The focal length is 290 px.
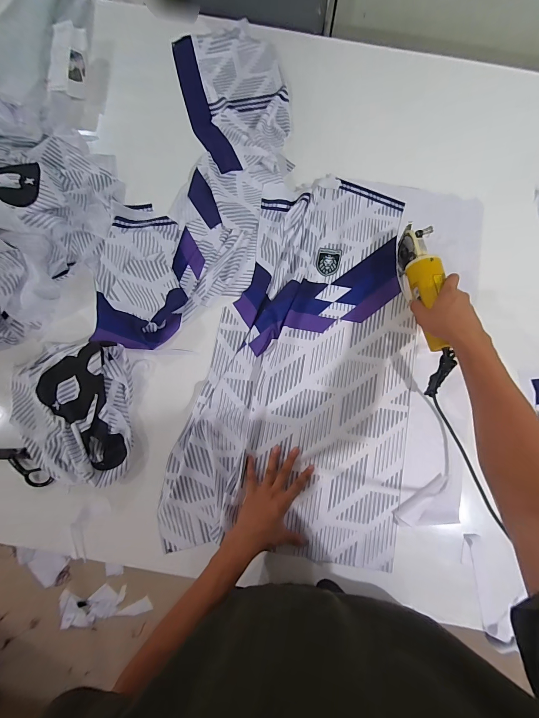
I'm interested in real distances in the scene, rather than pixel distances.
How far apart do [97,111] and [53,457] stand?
784 millimetres

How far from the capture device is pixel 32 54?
0.700 m

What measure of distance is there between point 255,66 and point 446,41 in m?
0.608

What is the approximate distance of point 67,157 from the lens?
2.148 feet

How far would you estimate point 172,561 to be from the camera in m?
0.538

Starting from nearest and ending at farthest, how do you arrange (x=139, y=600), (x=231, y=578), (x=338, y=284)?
(x=231, y=578) → (x=338, y=284) → (x=139, y=600)

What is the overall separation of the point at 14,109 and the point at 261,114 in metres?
0.520

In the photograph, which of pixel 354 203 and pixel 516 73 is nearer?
pixel 354 203

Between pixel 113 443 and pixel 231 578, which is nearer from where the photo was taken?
pixel 231 578

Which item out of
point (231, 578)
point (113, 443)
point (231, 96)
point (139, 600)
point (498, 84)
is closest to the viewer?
point (231, 578)

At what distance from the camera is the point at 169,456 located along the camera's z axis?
0.552m

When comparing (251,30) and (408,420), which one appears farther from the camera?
(251,30)

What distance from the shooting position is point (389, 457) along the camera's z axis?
573mm

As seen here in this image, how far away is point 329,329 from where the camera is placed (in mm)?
604

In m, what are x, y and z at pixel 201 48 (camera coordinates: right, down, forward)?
(-0.164, -0.754, 0.714)

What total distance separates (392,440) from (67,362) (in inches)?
24.86

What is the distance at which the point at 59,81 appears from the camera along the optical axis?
2.174ft

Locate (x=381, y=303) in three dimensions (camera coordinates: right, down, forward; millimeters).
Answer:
(232, -115, 613)

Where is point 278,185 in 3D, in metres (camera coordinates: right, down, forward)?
(0.020, -0.376, 0.636)

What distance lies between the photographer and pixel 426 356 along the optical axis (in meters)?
0.594

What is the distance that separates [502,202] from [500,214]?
0.032 m

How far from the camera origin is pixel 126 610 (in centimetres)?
131.8

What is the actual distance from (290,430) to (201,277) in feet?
1.164
